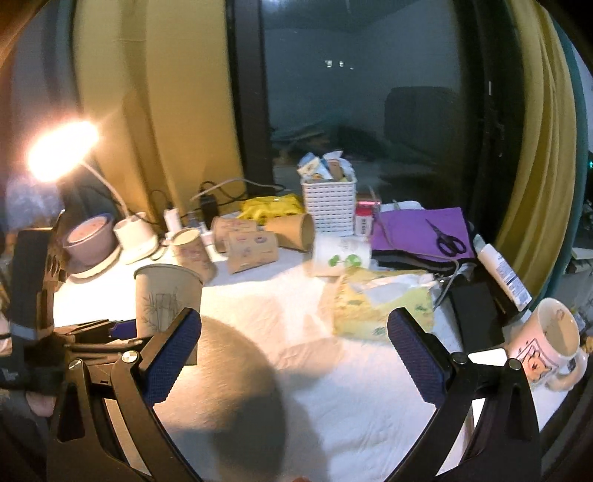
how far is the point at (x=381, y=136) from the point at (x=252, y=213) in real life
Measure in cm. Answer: 44.0 cm
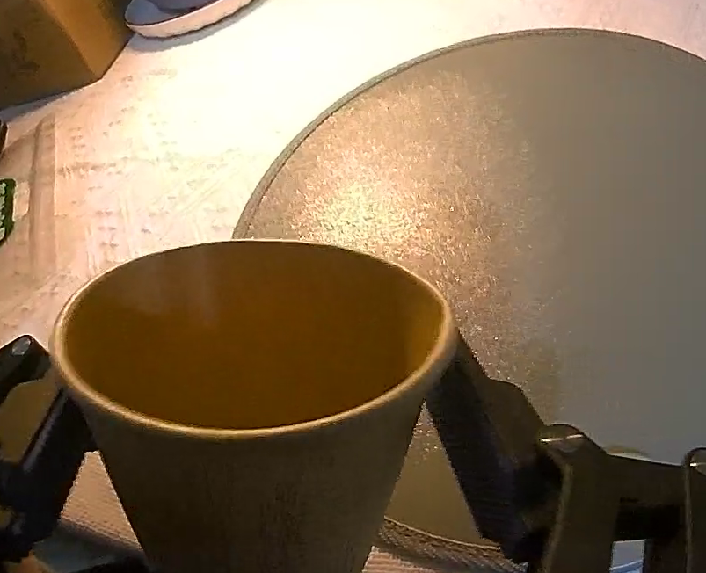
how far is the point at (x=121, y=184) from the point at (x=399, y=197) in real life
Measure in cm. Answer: 20.6 cm
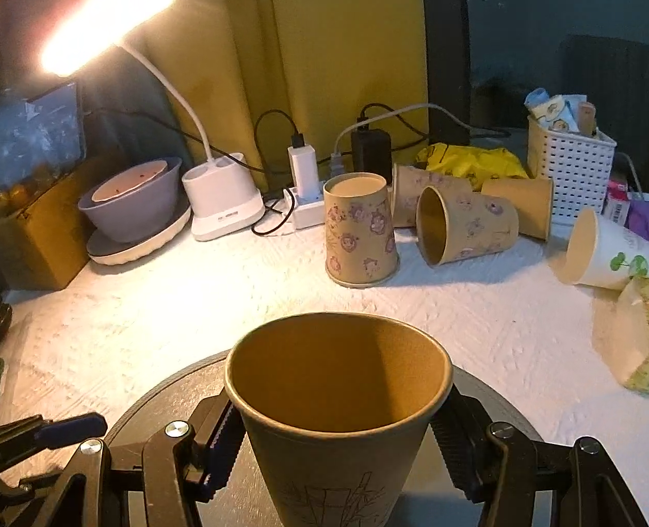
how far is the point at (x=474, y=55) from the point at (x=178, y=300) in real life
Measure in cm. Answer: 51.1 cm
